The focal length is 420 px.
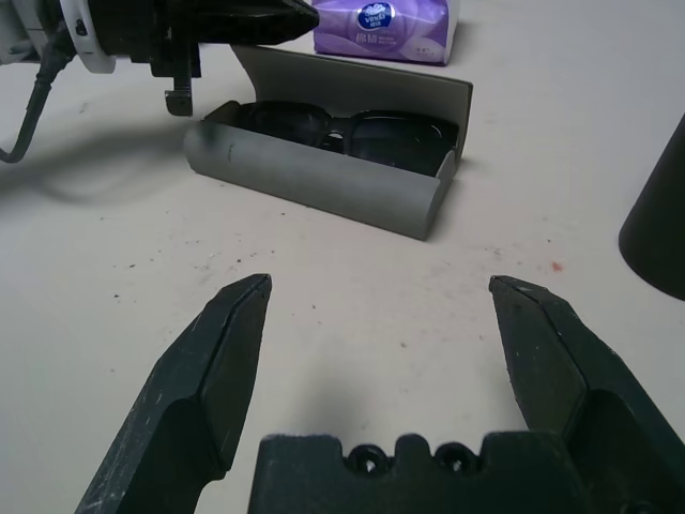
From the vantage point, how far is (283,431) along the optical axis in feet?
0.495

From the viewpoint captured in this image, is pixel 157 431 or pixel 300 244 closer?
pixel 157 431

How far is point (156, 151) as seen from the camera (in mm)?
272

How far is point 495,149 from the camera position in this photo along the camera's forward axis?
0.267 meters

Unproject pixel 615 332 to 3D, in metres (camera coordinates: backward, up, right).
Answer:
(-0.175, -0.033, 0.116)

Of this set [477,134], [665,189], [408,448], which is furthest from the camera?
[477,134]

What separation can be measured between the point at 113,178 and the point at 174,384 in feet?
0.719

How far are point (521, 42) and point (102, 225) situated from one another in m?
0.378

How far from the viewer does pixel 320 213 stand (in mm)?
229

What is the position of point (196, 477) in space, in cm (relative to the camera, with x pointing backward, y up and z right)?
(-8.0, -4.3, -2.8)

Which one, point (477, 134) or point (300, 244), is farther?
point (477, 134)

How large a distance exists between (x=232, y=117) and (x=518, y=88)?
217 mm

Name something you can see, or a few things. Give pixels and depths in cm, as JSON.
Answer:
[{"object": "case", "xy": [322, 186], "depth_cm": 22.0}]

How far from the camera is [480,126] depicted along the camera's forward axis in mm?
285

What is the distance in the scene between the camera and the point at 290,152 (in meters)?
0.224

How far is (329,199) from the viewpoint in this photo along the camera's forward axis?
22.2 cm

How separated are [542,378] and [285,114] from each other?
218 millimetres

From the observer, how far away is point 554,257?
204mm
